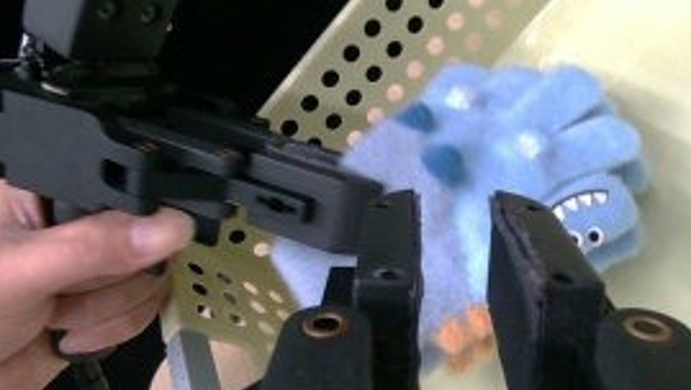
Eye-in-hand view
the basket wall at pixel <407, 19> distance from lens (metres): 0.26
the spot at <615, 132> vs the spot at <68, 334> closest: spot at <615, 132>
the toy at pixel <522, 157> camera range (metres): 0.17
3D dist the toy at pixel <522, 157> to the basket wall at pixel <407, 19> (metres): 0.12
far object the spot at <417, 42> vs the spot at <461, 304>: spot at <417, 42>
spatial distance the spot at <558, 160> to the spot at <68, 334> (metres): 0.19
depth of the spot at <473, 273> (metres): 0.15
